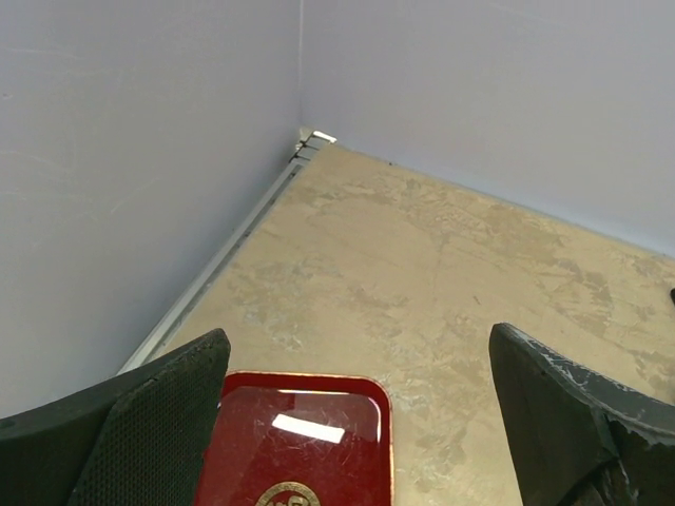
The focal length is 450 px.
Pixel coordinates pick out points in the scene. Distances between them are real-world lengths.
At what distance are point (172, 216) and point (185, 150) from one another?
0.069 meters

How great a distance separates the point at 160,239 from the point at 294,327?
16.2cm

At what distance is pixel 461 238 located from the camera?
0.589 meters

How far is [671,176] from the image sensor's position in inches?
21.41

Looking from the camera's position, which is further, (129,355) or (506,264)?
(506,264)

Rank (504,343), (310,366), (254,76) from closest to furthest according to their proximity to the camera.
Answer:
(504,343)
(310,366)
(254,76)

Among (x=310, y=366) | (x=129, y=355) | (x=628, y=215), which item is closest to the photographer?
(x=310, y=366)

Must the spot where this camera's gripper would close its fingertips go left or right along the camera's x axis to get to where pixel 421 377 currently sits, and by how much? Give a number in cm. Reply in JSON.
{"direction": "right", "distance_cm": 7.8}

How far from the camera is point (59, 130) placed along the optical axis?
0.328 metres

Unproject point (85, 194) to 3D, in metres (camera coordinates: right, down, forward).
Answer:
(-0.192, -0.045, 0.369)

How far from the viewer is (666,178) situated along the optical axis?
548 mm

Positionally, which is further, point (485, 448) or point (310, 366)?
point (310, 366)

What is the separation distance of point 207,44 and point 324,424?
0.372m

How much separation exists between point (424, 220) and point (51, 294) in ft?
1.373

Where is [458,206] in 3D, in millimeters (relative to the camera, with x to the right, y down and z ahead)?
(172, -66, 631)

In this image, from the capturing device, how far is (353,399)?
43.6 cm

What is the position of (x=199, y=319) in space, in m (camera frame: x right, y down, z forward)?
(-0.142, 0.070, 0.489)

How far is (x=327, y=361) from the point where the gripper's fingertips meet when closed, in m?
0.328

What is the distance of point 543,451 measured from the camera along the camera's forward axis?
97mm

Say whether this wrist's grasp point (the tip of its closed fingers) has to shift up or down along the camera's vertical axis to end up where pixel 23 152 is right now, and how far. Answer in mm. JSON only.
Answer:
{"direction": "up", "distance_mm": 90}

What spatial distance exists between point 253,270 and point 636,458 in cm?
49.5

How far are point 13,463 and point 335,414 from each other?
1.262 ft

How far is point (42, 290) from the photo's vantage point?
0.363m

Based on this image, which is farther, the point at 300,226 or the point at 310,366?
the point at 300,226

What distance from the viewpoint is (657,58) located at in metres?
0.467

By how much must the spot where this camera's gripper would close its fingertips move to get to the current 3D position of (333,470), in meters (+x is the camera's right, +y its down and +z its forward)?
(-0.011, 0.163, 0.246)

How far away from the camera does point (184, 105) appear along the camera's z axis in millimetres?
441
